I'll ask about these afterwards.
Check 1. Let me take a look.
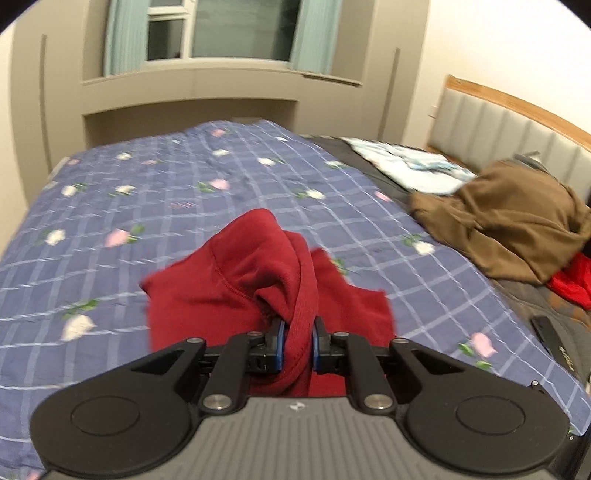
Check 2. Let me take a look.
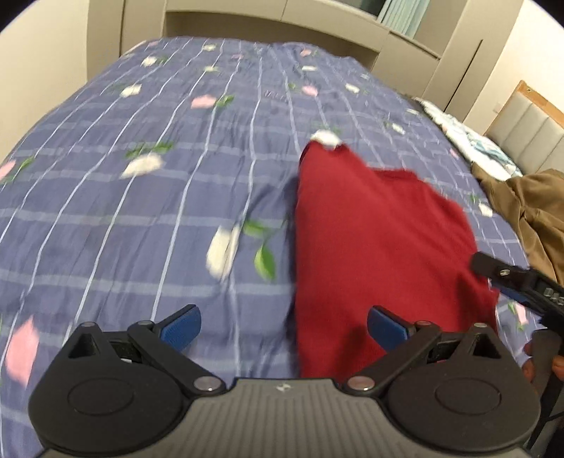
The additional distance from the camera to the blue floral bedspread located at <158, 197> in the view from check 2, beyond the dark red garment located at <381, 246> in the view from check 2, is 0.031 metres.
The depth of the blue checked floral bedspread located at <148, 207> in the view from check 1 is 0.508 metres.
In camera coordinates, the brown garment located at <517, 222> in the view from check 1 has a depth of 0.550 metres.
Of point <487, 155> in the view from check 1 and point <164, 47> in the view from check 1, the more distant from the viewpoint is point <164, 47> in the view from check 1.
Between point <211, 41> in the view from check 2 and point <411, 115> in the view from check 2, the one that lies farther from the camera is point <211, 41> in the view from check 2.
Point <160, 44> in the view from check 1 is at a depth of 1.394 metres.
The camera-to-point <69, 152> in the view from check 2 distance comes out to 0.237 metres.
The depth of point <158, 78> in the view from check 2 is 0.426 metres.
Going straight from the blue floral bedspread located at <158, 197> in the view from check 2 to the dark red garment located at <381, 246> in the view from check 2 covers 0.209 metres.
